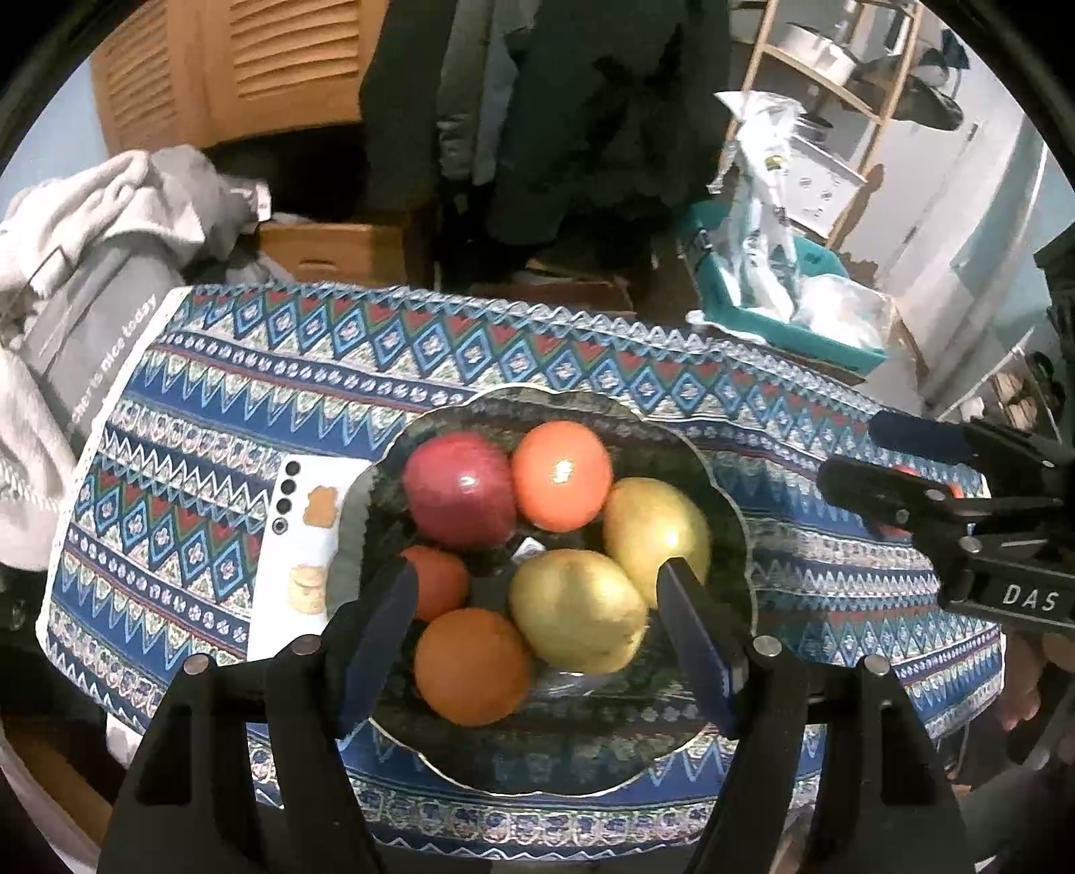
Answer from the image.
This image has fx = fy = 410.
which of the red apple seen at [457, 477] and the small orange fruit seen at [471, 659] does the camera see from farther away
The red apple
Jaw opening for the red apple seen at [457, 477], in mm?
57 mm
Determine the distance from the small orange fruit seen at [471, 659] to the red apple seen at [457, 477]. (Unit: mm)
92 mm
